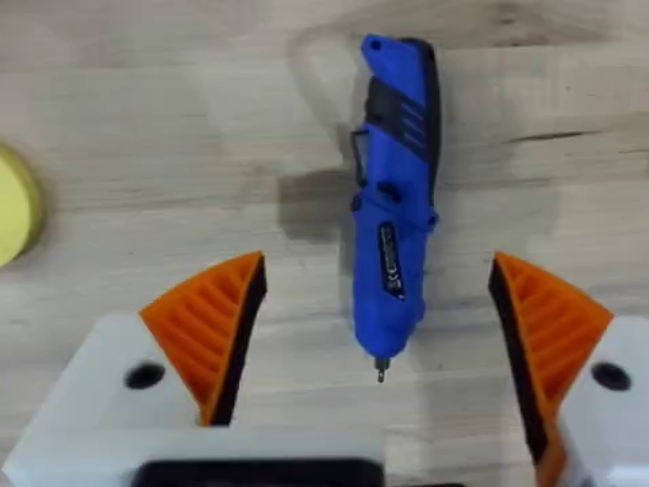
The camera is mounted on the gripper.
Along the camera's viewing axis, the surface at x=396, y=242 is 12 in out.
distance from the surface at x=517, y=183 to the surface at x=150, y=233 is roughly 10 in
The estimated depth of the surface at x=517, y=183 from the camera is 13 in.
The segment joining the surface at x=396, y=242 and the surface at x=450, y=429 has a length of 8 in.
